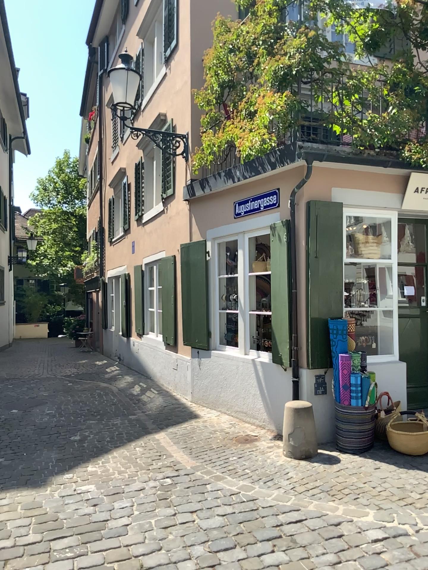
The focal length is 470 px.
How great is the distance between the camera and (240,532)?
10.2ft

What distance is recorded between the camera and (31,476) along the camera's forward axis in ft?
13.8

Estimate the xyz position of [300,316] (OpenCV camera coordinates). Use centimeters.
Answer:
(89, 34, 489)

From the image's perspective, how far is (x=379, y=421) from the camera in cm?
456

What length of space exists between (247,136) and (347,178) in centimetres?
114

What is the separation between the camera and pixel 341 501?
3.46 metres

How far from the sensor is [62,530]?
3.22 m

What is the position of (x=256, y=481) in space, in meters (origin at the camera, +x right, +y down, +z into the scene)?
(0.34, 1.61, 3.85)

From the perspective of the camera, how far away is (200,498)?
141 inches

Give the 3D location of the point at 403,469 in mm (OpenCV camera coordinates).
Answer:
(1621, 1604, 4078)

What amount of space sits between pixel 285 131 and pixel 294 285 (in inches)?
62.9

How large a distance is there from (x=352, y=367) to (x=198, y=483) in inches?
71.4

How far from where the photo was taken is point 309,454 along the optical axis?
4.38 m

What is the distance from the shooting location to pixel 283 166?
4.97 meters

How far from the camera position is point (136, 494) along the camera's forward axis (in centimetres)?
372
